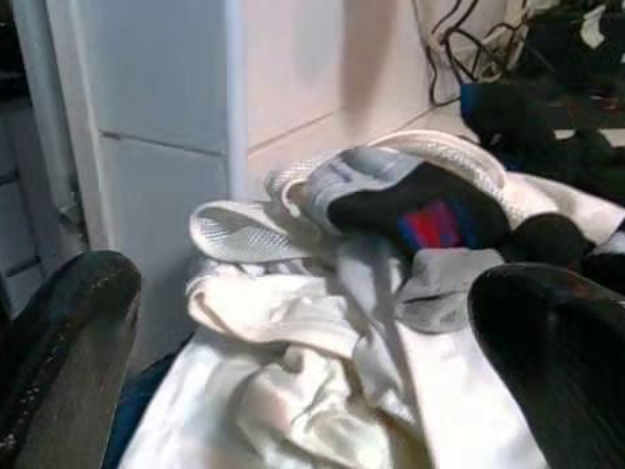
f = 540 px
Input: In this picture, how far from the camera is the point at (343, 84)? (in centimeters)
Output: 45 centimeters
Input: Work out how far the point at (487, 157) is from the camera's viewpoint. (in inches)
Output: 11 inches
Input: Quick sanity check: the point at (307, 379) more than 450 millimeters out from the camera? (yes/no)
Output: no
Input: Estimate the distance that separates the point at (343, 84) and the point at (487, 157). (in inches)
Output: 8 inches
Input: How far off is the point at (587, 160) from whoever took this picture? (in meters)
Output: 0.29 meters
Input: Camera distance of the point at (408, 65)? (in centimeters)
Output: 58 centimeters
